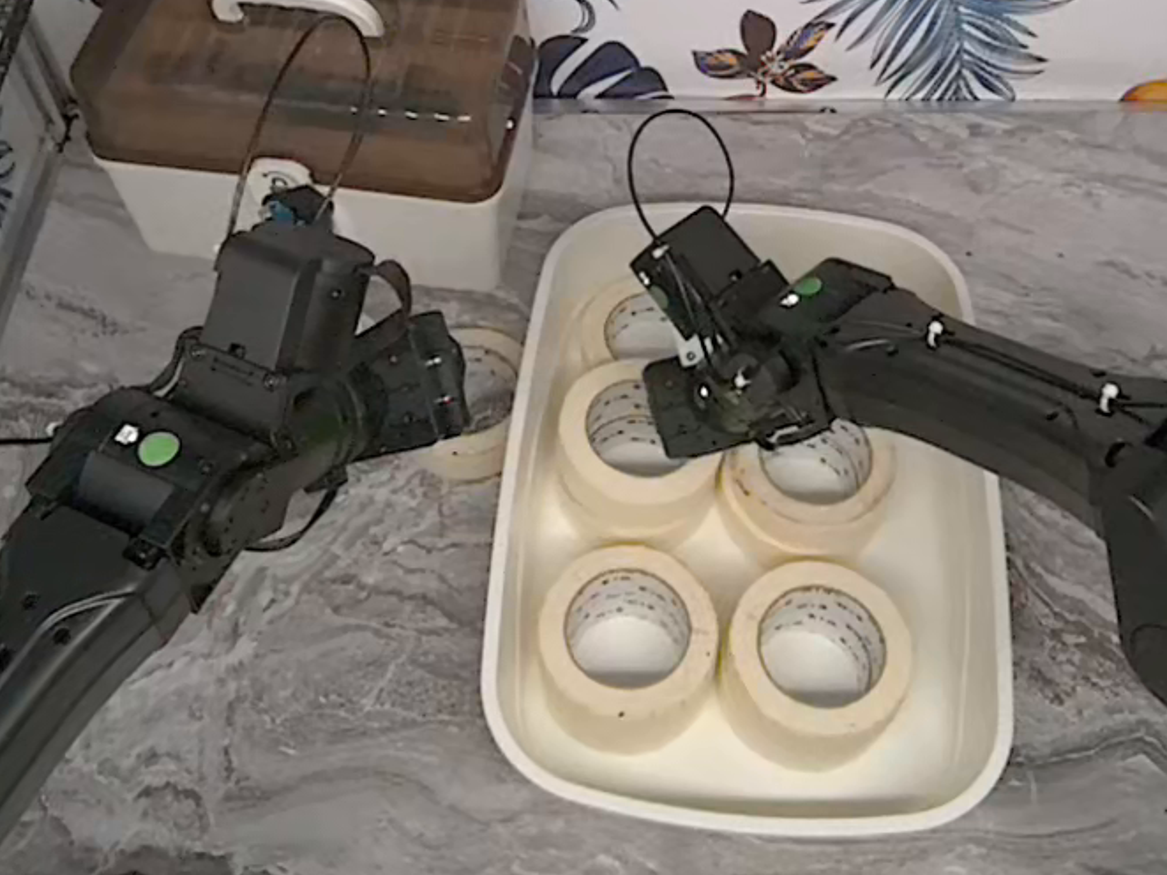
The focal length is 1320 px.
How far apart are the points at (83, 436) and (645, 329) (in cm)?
59.0
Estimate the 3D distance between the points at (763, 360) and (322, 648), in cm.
41.4
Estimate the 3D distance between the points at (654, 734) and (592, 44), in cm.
61.9
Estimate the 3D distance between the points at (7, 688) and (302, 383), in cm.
17.5
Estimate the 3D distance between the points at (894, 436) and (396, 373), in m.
0.255
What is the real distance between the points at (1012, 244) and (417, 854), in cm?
68.2
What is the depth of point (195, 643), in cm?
91.1
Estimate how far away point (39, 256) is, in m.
1.135
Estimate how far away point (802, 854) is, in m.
0.826
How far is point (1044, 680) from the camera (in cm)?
89.6
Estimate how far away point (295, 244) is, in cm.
58.4
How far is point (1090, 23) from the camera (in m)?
1.189
